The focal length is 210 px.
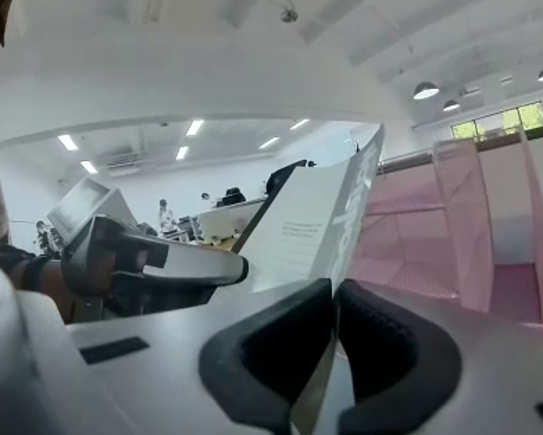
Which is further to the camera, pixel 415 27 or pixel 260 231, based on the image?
pixel 415 27

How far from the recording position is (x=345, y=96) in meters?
3.59

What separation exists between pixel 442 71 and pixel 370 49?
208.1 cm

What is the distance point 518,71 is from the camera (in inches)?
74.86

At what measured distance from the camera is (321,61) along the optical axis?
321.8 cm

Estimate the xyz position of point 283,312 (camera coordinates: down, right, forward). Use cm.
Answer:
(3.9, 0.4, 8.6)

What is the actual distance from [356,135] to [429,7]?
3412mm

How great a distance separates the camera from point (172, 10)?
187.5 centimetres

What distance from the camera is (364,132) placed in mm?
4658

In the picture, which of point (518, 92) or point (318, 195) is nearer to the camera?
point (318, 195)

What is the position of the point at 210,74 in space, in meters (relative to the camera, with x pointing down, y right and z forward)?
(-1.797, -0.910, 2.439)

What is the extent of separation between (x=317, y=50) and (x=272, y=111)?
167.9 cm

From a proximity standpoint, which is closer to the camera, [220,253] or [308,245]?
[308,245]

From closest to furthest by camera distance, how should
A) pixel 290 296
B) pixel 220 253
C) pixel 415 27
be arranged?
pixel 290 296 < pixel 220 253 < pixel 415 27

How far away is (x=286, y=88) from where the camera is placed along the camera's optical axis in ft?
9.93

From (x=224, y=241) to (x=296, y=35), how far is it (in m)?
3.56

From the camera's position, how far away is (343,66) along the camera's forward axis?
344.6cm

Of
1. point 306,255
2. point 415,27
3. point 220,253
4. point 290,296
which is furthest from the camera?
point 415,27

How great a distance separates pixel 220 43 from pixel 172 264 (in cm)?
332.2

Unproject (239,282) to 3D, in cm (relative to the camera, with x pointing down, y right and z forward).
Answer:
(5.2, -2.7, 17.6)

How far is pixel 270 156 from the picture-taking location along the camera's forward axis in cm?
588.8

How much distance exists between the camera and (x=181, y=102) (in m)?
2.35

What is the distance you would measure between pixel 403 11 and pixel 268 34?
2.35m
